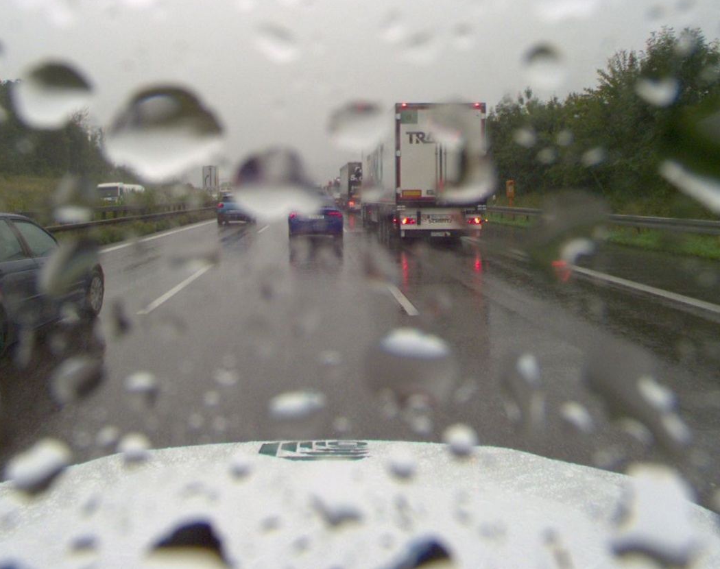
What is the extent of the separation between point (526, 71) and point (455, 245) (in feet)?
111

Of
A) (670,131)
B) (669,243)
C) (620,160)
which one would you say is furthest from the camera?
(620,160)

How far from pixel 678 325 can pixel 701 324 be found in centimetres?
27

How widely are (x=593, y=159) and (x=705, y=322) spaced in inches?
974

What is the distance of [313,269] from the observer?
2043 centimetres

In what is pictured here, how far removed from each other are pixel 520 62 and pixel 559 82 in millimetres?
1212

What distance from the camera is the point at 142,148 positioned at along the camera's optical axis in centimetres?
5016

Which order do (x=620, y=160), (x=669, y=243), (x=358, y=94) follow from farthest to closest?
(x=620, y=160)
(x=358, y=94)
(x=669, y=243)

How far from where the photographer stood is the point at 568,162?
33.6 m

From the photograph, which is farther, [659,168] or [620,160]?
[620,160]

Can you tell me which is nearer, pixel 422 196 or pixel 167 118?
pixel 422 196

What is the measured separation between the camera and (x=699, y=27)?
84.8 ft

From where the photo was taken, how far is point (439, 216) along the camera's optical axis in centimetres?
1918

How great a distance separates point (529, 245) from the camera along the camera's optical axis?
1893 centimetres

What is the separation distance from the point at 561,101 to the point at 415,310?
112 feet

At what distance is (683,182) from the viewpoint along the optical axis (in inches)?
946

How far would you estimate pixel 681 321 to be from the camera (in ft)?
26.9

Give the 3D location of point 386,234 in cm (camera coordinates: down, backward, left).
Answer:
(-150, -1916, -69)

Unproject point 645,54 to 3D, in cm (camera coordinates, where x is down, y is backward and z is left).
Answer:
(-891, -2586, -1099)

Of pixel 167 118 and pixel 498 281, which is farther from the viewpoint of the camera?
pixel 167 118

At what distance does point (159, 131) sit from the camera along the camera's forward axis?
1975 inches

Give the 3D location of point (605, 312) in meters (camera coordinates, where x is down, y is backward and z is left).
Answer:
(0.28, -8.63, -2.98)

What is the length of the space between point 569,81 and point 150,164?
39817mm
